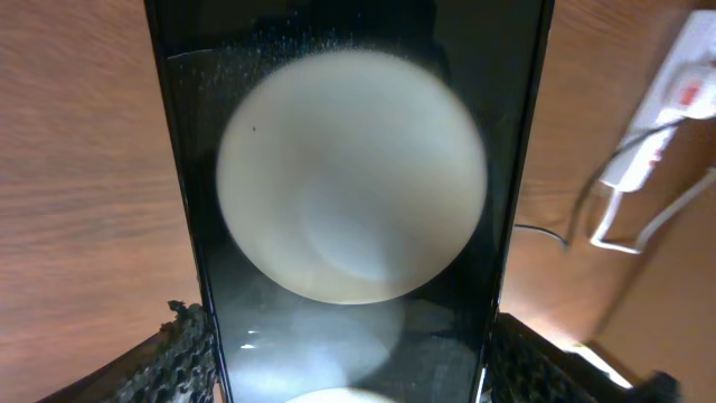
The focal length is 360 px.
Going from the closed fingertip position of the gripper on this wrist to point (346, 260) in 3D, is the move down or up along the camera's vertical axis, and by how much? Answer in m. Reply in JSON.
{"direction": "up", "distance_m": 0.021}

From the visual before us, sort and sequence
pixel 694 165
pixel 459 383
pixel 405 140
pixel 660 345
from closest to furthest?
pixel 405 140
pixel 459 383
pixel 694 165
pixel 660 345

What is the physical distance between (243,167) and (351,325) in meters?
0.046

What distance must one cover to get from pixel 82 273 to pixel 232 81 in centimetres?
19.3

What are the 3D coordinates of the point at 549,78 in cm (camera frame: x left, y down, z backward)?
(-17.2, -11.1, -32.4)

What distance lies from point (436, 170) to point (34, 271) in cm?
21.9

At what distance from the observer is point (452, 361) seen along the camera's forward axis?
96 mm

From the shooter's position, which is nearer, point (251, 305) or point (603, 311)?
point (251, 305)

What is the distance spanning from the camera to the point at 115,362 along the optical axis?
6.3 cm

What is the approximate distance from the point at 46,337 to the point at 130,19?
18.1 centimetres

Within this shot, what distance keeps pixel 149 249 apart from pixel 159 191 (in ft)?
0.121

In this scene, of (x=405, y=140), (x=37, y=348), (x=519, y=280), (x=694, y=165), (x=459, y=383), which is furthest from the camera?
(x=694, y=165)

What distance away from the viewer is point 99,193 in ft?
0.604

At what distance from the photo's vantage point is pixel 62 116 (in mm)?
163

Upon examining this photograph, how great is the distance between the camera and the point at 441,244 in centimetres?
8.1

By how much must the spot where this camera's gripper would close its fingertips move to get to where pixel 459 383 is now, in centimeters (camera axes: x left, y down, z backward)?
(-2.9, 1.6, -0.4)

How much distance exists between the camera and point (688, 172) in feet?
2.052

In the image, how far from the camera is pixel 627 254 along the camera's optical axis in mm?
667

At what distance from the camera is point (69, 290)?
0.198m

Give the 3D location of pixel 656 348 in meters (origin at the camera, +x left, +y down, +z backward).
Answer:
(-0.637, 0.313, -0.768)

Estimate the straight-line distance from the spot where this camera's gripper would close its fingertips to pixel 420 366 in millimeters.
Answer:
20

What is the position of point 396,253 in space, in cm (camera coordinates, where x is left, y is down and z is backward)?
(-0.8, 1.1, -8.1)

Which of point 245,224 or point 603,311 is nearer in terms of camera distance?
point 245,224

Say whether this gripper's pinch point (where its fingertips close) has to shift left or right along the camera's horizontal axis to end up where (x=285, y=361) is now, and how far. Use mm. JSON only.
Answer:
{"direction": "left", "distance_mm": 17}

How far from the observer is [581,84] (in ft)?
1.152

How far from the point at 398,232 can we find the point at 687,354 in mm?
962

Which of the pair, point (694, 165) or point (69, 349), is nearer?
point (69, 349)
